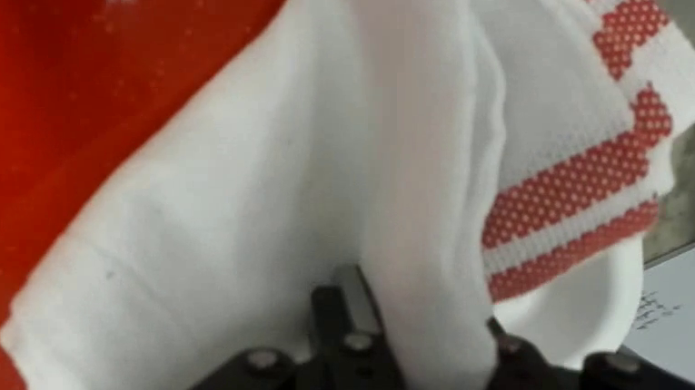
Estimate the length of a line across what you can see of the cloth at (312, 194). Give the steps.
Actual span ≈ 8.3 cm
Endpoints: (196, 94), (494, 351)
Span in the image = √((494 − 196)² + (351 − 94)²) = 394 px
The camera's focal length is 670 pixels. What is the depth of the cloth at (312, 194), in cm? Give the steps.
Distance from the camera = focal length × actual span / span in the image = 670 × 8.3 / 394 = 14.1 cm
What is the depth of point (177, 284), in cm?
15.0
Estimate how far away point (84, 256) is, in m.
0.143
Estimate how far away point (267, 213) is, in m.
0.154
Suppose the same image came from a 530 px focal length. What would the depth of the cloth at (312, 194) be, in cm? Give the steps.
Distance from the camera = focal length × actual span / span in the image = 530 × 8.3 / 394 = 11.2 cm
